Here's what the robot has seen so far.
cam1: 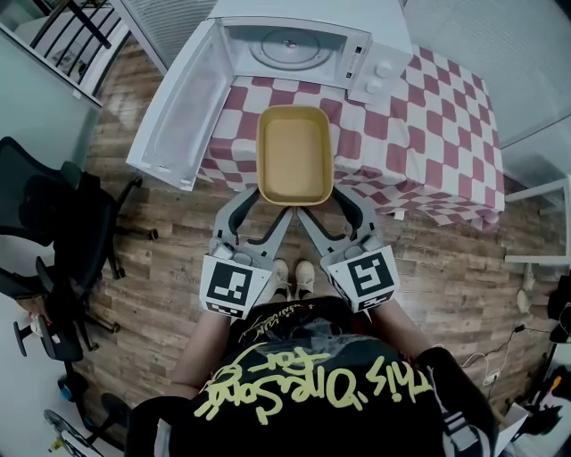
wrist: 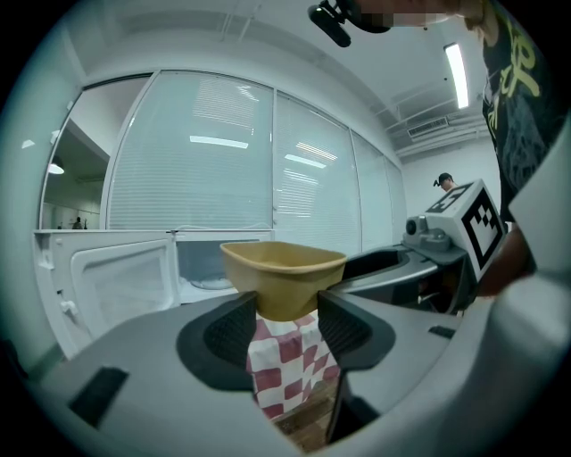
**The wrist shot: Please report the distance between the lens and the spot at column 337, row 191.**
~125.9 cm

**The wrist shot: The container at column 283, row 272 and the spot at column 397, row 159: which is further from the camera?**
The spot at column 397, row 159

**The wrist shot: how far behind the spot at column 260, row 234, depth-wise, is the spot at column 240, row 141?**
~34.3 cm

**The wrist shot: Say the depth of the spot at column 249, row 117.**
~84.0 cm

